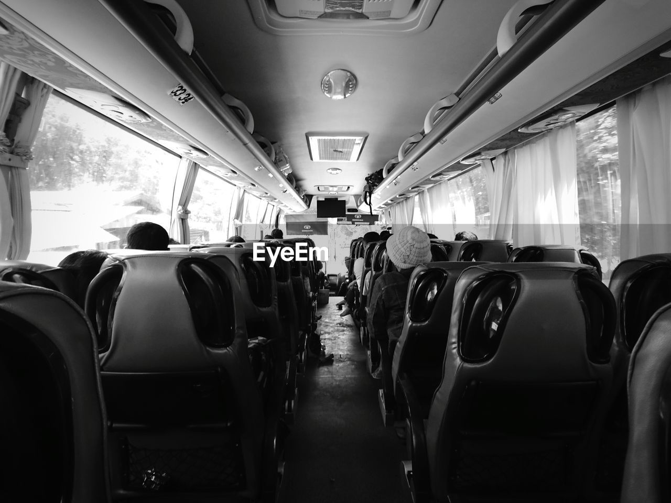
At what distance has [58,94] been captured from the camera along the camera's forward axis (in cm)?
319

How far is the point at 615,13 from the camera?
146cm

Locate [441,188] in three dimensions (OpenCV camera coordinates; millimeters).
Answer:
(2693, -1589, 8094)

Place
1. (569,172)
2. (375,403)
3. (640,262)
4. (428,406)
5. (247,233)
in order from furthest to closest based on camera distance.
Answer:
(247,233), (569,172), (375,403), (428,406), (640,262)

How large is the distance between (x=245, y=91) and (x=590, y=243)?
4393mm

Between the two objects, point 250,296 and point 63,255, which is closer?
point 250,296

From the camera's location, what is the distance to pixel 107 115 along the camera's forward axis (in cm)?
305

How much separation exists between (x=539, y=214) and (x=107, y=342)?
4.79 metres

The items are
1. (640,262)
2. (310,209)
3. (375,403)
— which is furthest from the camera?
(310,209)

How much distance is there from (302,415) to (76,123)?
153 inches

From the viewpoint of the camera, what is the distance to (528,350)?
1149mm

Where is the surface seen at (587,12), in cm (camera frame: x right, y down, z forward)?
(115, -109, 145)

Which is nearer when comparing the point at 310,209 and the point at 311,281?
the point at 311,281

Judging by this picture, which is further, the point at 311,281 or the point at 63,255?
the point at 311,281

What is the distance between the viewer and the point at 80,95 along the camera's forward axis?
2.66m

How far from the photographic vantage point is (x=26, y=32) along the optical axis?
1.62 m

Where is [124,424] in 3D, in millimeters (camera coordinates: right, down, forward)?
(-931, 765, 1408)

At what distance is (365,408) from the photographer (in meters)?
2.98

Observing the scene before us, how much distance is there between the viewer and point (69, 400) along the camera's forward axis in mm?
474

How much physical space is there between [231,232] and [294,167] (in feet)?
9.04

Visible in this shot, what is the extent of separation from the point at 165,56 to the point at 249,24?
1028mm

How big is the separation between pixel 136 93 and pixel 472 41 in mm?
2799

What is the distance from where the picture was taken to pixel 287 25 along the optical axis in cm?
257
